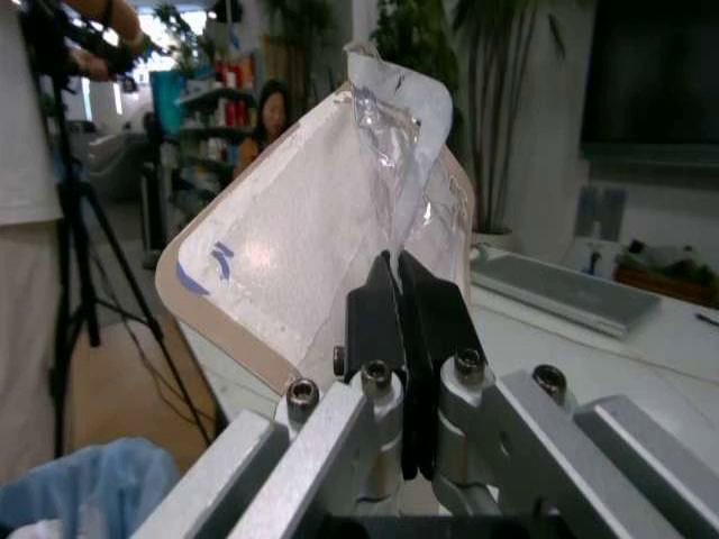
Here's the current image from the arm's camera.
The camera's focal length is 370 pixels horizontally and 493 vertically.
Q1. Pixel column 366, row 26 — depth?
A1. 116.5 in

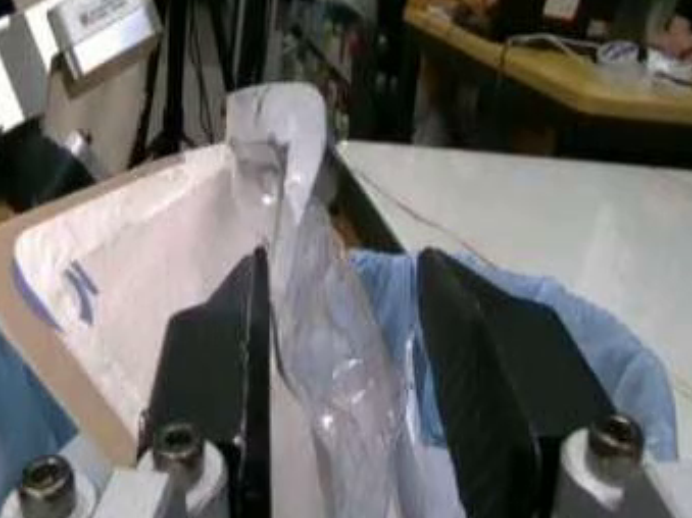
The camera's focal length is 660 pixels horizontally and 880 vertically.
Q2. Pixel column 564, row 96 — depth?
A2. 55.7 in

